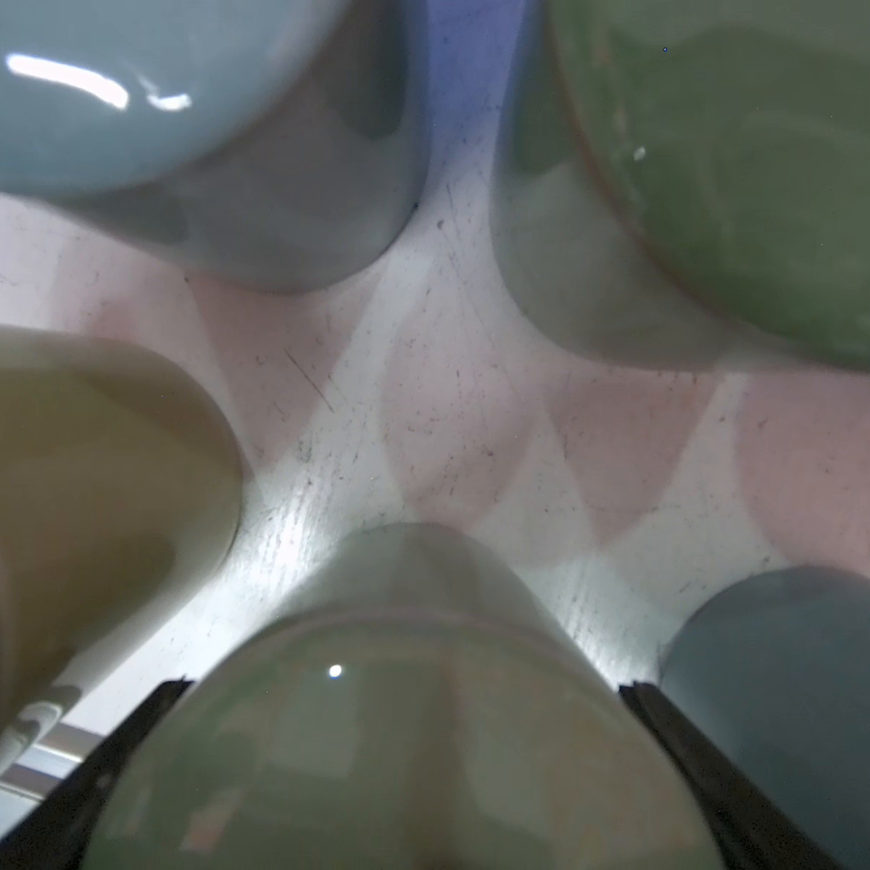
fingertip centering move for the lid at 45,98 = 4.1 centimetres left / 9.5 centimetres up.
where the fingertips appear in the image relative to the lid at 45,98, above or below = Below.
